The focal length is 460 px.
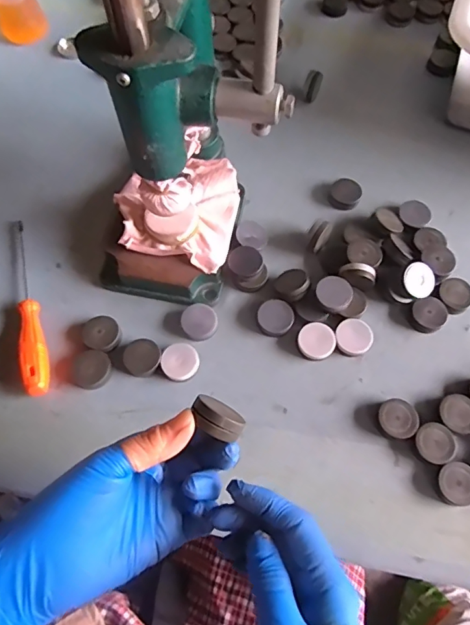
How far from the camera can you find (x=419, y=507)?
371 mm

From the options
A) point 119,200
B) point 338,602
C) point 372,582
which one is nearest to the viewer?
point 338,602

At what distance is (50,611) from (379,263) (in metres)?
0.364

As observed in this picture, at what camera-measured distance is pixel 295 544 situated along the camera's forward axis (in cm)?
24.9

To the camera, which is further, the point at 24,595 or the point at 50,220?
the point at 50,220

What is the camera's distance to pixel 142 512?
0.275 m

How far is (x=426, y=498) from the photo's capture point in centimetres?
37.4

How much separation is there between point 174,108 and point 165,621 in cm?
40.5

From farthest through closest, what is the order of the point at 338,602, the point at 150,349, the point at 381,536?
the point at 150,349
the point at 381,536
the point at 338,602

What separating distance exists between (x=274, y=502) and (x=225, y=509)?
0.107 ft

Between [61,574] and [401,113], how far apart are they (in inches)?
22.48

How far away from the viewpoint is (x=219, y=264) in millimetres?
426

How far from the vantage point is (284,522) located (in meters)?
0.254

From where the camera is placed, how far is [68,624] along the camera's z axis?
375mm

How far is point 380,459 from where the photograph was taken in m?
0.385

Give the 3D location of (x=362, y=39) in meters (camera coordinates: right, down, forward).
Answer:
(0.168, -0.360, 0.603)

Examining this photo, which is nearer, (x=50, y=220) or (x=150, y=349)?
(x=150, y=349)

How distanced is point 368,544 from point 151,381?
0.728ft

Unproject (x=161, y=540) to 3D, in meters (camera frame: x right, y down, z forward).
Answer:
(-0.044, 0.137, 0.278)

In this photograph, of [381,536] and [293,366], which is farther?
[293,366]

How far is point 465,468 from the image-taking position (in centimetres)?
37.3

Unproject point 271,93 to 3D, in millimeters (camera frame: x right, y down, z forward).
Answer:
(24, -148, 309)
